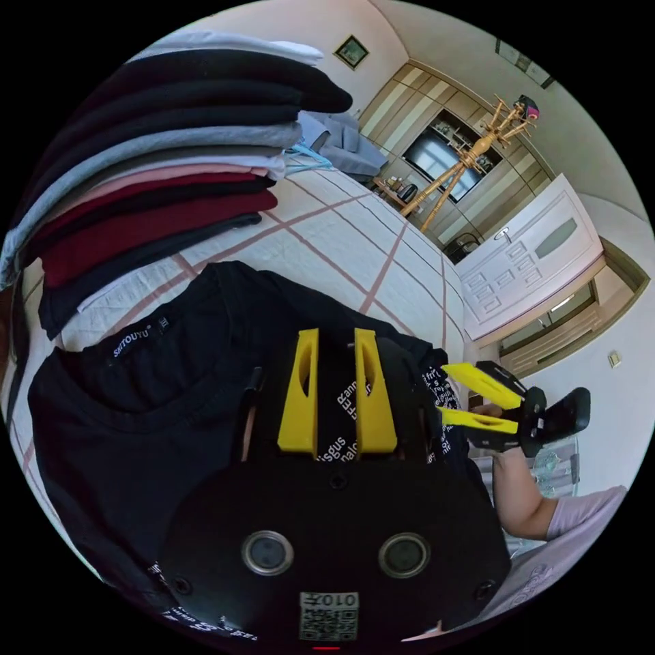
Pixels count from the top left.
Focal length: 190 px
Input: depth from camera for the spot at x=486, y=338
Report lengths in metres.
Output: That's 2.020 metres.
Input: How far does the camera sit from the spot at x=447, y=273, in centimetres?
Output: Maybe 62.0 centimetres.
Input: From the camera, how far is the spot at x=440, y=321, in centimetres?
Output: Roughly 41.9 centimetres.
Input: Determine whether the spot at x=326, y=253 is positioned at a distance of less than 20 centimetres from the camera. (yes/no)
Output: no
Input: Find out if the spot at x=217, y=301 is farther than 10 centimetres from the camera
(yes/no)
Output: yes
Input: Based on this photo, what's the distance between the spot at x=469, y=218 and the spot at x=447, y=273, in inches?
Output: Just about 132.5 inches.
